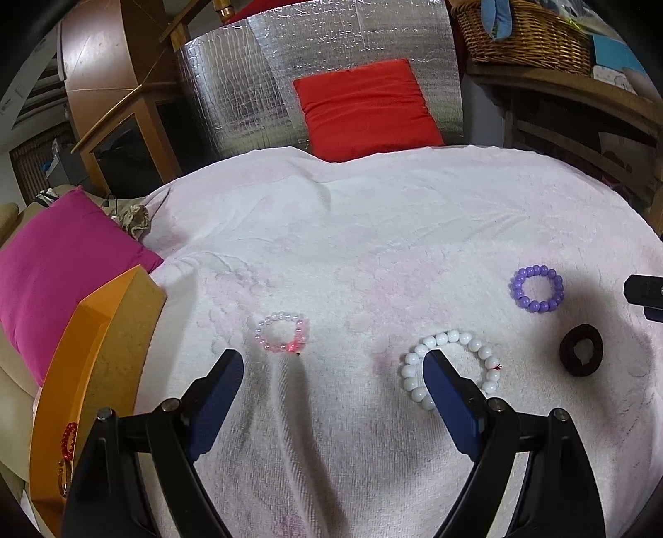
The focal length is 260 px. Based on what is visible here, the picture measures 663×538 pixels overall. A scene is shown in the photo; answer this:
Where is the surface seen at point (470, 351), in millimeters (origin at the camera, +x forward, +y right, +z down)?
(159, 100, 49)

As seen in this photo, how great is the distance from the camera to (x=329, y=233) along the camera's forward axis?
12.20 inches

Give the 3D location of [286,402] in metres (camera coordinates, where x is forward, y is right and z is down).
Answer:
(0.170, -0.032, 0.087)

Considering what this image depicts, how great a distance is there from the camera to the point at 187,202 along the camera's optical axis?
483mm

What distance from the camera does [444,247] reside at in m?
0.236

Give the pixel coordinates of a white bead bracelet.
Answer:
(465,338)

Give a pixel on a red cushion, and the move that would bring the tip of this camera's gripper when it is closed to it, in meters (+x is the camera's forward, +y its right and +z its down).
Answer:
(364, 106), offset (0.498, 0.102, -0.570)

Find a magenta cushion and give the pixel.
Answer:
(62,264)

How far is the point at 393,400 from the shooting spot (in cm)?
15.2

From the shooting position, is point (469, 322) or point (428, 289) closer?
point (469, 322)

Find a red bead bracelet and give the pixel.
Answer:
(68, 439)

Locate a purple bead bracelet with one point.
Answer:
(538, 289)

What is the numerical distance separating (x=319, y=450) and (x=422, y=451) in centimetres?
6.4

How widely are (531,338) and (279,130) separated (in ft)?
3.235

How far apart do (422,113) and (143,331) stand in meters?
0.864

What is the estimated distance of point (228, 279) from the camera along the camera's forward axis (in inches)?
11.30

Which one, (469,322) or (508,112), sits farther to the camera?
(508,112)

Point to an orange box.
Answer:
[89, 372]

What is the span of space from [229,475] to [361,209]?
33.6cm

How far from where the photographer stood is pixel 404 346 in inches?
7.08

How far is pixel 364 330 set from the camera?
200 millimetres

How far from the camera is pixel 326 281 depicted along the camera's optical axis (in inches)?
9.76

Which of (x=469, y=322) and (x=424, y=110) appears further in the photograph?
(x=424, y=110)
